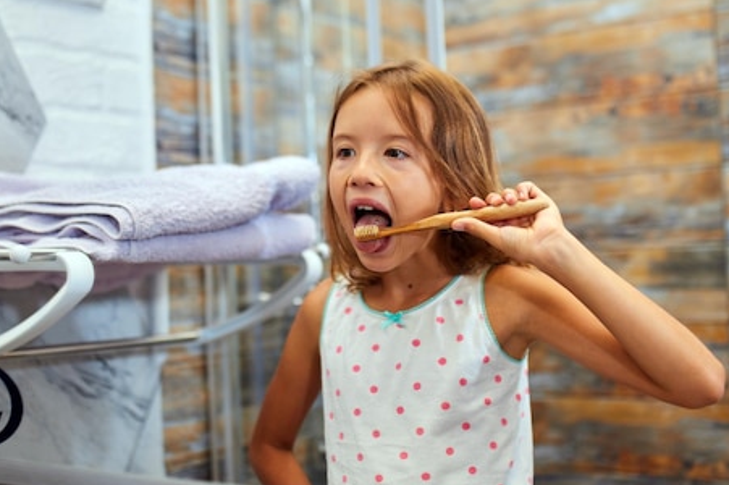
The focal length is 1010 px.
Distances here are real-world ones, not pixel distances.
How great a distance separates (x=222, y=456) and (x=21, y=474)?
496 millimetres

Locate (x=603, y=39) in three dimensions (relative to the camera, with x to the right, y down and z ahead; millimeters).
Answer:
(462, -392, 1931)

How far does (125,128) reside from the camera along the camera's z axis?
1425 mm

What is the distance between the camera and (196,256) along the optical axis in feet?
3.78

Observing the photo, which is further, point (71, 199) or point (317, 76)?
point (317, 76)

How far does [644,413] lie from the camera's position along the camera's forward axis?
1768mm

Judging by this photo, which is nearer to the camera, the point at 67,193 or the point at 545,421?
the point at 67,193

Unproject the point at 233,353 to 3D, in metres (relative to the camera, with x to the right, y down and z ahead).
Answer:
(-0.20, 0.17, 1.51)

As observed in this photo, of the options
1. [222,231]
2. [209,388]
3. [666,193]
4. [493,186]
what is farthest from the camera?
[666,193]

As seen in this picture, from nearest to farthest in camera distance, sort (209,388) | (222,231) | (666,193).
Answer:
(222,231), (209,388), (666,193)

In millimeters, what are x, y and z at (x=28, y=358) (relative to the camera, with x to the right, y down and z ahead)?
(-380, 131, 1143)

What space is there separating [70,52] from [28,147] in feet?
0.51

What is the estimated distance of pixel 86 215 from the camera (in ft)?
3.50

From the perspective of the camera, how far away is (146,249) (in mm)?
1090

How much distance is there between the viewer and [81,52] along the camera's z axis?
1.35 m

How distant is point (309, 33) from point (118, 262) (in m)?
0.59

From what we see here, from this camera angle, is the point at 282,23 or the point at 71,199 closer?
the point at 71,199

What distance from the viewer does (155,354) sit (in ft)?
4.70

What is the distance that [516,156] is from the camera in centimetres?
190

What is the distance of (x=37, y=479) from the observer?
0.88 m

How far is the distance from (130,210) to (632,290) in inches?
20.7

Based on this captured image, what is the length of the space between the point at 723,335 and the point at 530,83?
693 millimetres

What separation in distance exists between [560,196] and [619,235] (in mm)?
139
